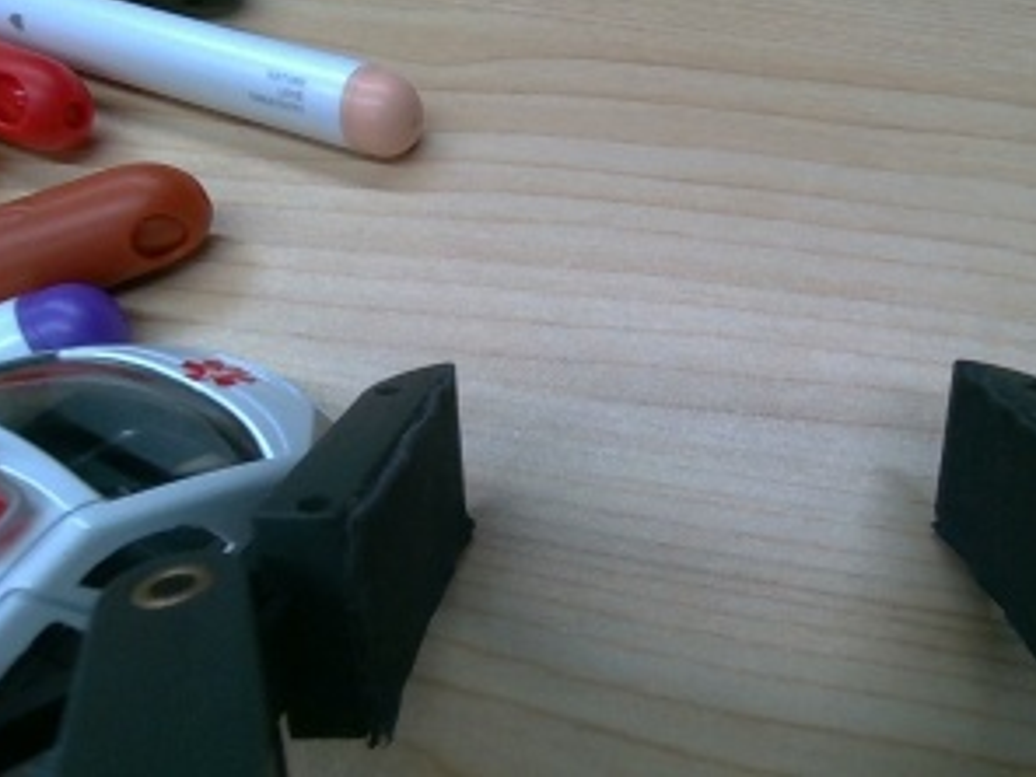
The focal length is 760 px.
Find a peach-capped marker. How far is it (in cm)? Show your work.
Position in the image: (306, 89)
Endpoints: (143, 89), (164, 14)
Apparent size = √((164 − 143)² + (89 − 14)²) = 78 px
Real size ≈ 1.4 cm
Depth = focal length × real size ÷ apparent size = 760 × 1.4 ÷ 78 = 13.6 cm
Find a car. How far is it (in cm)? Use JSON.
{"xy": [92, 456], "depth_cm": 8.9}
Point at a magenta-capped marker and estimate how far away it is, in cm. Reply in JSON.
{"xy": [57, 316], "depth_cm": 10.7}
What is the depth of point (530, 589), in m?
0.10
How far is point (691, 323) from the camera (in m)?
0.12
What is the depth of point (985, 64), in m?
0.15
